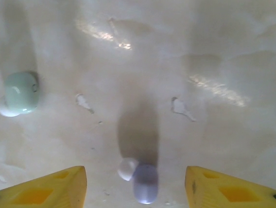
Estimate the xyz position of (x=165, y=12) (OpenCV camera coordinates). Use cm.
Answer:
(1.3, -4.3, 8.9)

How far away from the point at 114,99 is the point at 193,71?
0.043m

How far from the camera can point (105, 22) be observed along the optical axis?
0.303 ft

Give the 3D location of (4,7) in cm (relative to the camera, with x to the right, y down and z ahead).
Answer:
(-6.8, -4.9, 9.4)

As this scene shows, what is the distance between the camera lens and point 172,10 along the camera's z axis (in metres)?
0.088

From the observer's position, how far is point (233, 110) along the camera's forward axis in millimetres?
98

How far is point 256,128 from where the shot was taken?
9.9cm

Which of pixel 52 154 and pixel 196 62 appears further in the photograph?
pixel 52 154

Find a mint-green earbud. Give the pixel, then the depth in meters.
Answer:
(22, 92), 0.092 meters

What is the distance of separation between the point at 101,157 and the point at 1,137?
6.3 cm

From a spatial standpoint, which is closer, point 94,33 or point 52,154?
point 94,33

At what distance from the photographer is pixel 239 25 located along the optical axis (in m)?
0.087

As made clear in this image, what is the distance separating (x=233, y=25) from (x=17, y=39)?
0.108 metres

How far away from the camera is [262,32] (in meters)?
0.087

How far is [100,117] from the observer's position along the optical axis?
10.6 centimetres

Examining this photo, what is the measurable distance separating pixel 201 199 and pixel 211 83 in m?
0.053

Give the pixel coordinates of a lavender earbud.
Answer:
(145, 183)

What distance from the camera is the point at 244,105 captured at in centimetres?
9.7
